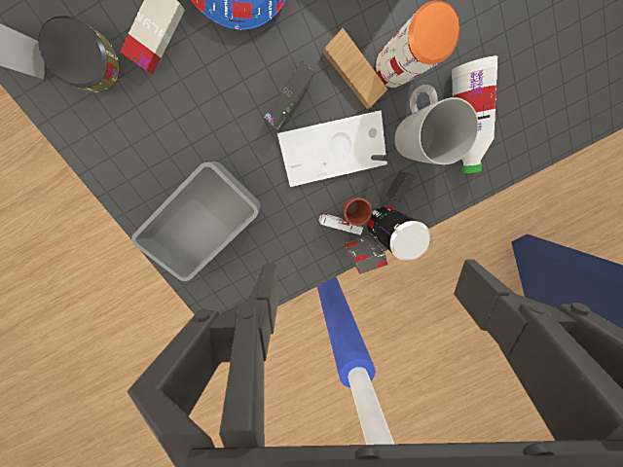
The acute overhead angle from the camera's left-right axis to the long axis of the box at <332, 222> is 17°.
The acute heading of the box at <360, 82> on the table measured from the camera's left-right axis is 45°.
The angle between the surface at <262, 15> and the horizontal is 28°.
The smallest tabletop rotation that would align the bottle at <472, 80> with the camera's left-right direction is 79°.
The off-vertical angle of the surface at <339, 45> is 90°.
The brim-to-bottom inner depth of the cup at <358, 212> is 4.7 centimetres.
